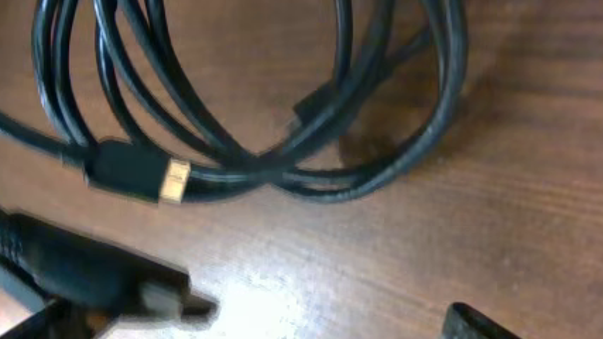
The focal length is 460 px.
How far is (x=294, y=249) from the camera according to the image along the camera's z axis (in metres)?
0.213

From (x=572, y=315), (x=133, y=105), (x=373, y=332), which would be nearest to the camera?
(x=572, y=315)

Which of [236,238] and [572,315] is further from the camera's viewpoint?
[236,238]

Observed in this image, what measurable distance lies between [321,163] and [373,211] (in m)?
0.033

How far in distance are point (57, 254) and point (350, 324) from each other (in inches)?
4.75

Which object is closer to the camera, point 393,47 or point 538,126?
point 538,126

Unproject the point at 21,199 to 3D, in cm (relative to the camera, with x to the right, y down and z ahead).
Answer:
(-28.0, 3.1, 43.8)

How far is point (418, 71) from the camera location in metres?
0.176

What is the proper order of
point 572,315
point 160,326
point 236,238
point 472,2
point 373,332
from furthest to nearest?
point 160,326 > point 236,238 > point 373,332 > point 472,2 > point 572,315

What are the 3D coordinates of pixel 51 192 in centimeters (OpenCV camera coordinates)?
(-22.2, 2.1, 39.0)

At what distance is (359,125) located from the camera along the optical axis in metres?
0.192

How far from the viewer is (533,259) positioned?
0.493 ft

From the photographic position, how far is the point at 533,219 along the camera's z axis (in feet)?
0.494

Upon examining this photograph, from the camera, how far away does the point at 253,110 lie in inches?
9.11

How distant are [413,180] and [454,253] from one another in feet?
0.098

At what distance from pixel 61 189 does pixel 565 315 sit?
36.9 centimetres

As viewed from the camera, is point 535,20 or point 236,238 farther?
point 236,238

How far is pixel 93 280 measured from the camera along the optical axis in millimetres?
117

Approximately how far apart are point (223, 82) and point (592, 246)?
0.180m

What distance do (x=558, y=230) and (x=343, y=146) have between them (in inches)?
3.32

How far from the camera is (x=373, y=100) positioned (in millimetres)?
188

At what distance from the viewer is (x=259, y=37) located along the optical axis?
22.9 centimetres

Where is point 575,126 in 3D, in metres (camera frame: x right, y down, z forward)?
(0.082, -0.013, 0.144)
